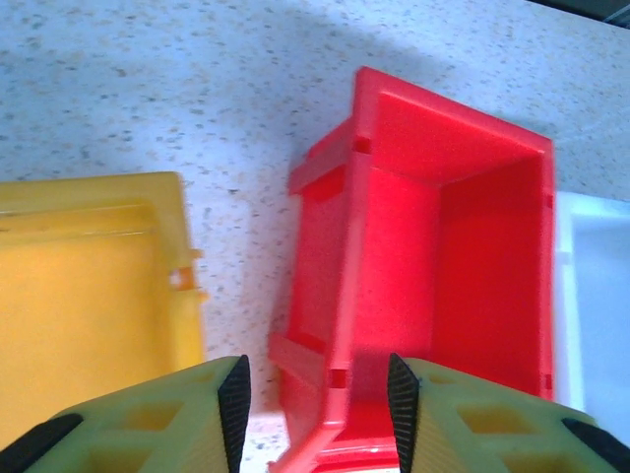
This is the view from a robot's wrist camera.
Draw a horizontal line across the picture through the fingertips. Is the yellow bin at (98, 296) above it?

Yes.

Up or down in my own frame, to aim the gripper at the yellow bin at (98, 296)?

The gripper should go down.

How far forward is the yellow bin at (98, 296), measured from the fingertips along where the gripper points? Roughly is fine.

8 cm in the pointing direction.

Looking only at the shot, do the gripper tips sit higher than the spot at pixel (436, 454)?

Yes.

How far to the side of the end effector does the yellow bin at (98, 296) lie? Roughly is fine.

Something like 10 cm left.

